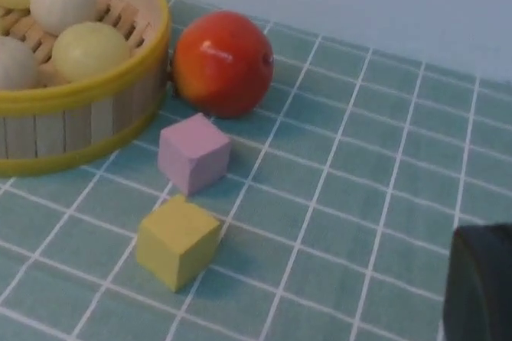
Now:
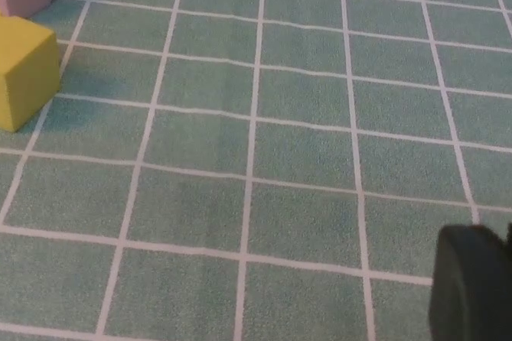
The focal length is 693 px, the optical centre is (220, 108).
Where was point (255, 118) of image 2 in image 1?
[357, 322]
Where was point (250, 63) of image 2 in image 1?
[364, 268]
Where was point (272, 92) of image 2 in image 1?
[377, 300]
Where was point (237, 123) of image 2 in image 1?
[342, 324]
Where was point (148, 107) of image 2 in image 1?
[275, 292]
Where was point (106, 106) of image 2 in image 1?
[245, 284]
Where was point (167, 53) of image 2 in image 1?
[299, 245]
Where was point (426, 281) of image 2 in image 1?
out of view
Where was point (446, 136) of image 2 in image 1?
out of view
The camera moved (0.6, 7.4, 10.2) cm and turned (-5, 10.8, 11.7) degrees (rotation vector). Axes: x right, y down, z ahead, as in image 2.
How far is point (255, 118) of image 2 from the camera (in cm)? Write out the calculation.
Match in image 1: (357, 322)
Lens distortion: small
With the camera's turn undone = (357, 322) rotated by (5, -10.8, -11.7) degrees = (256, 236)
Shift in y = 236 - 118 = 118 px
Pixels from centre = 236 - 108 = 128 px
Depth = (focal length * move down - pixels from centre * move ahead) / shift = (693 * 7.4 - 128 * 10.2) / 118 = (5128.2 - 1305.6) / 118 = 3822.6 / 118 = 32.4 cm
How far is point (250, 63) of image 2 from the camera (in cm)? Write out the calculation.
Match in image 1: (364, 268)
Lens distortion: small
With the camera's turn undone = (364, 268) rotated by (5, -10.8, -11.7) degrees = (253, 185)
Shift in y = 185 - 63 = 122 px
Pixels from centre = 185 - 108 = 77 px
Depth = (focal length * move down - pixels from centre * move ahead) / shift = (693 * 7.4 - 77 * 10.2) / 122 = (5128.2 - 785.4) / 122 = 4342.8 / 122 = 35.6 cm
